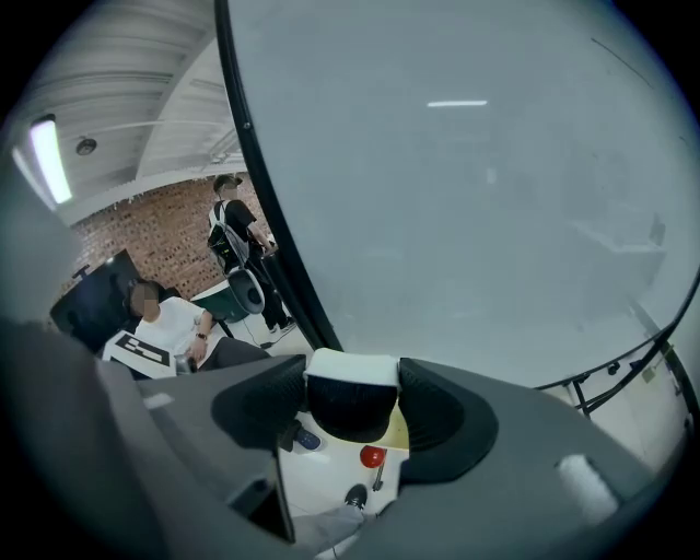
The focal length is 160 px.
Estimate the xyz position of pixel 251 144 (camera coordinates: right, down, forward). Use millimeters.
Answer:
(-72, -96, 89)

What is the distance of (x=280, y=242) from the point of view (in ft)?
0.44

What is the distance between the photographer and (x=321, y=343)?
19.2 centimetres

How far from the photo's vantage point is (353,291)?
150mm

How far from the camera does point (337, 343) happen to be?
0.20 m

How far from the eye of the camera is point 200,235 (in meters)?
2.54

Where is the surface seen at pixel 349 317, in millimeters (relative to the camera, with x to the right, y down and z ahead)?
(-2, 41, 168)

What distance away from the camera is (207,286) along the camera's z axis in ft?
8.82

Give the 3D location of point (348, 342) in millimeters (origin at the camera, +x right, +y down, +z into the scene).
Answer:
(-3, 78, 191)

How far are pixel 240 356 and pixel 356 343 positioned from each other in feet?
3.75

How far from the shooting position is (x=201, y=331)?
902mm

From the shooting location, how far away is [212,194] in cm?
264.5

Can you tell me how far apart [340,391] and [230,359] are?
1.24 metres

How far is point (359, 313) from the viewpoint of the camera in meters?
0.16
